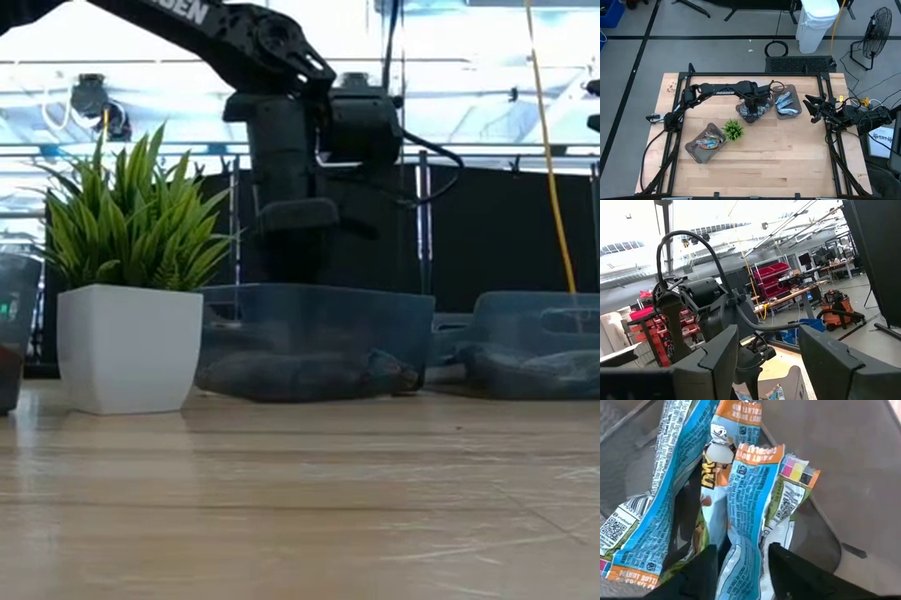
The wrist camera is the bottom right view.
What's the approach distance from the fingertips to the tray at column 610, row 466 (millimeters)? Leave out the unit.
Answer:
46
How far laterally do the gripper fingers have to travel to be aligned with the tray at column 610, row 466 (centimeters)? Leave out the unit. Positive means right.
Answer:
-8.5
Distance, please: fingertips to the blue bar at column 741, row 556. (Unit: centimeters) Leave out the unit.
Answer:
1.1
